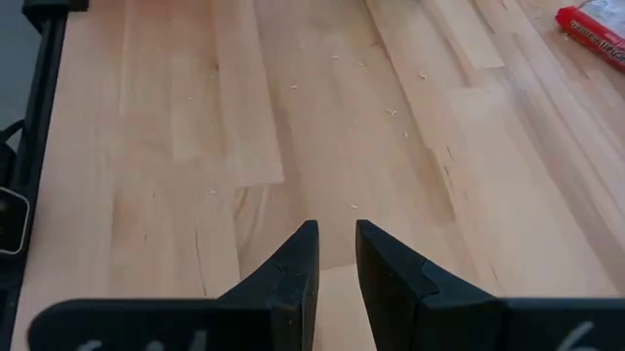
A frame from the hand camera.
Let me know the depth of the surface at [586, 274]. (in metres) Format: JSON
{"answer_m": 0.260}
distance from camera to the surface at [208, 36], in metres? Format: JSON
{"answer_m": 0.339}
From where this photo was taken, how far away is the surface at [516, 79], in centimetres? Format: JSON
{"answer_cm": 35.3}
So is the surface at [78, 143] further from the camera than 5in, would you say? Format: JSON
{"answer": true}
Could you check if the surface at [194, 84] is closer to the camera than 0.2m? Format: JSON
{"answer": false}
